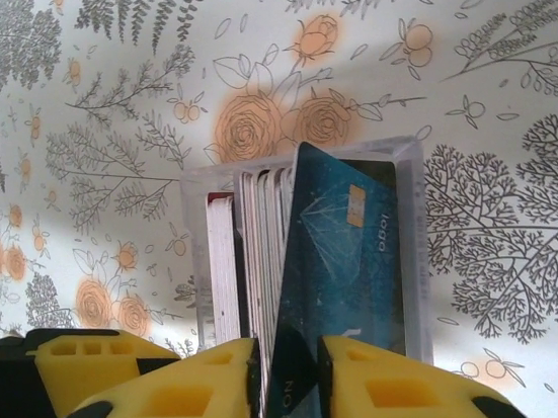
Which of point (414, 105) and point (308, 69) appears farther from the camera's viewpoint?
point (308, 69)

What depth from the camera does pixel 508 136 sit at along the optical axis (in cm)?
13.9

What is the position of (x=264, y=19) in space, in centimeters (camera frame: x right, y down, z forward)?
(-0.7, -9.1, 18.9)

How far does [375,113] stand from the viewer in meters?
0.164

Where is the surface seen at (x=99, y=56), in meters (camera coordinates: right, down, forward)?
(-0.116, -0.099, 0.255)

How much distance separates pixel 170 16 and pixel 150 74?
0.034 m

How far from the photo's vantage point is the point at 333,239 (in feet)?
0.341

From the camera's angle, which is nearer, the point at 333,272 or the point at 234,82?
the point at 333,272

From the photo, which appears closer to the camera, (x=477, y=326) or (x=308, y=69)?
(x=477, y=326)

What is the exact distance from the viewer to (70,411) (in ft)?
0.565

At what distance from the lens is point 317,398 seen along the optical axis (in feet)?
0.321

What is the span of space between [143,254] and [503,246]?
195 mm

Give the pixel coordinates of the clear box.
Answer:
[412, 266]

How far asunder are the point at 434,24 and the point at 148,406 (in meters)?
0.156

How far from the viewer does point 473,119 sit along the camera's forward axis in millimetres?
145

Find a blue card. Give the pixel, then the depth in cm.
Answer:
(340, 266), 10.7 cm

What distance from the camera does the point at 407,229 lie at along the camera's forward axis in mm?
160

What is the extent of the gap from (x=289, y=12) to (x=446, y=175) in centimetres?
10.3

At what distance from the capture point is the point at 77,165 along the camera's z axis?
0.275 meters
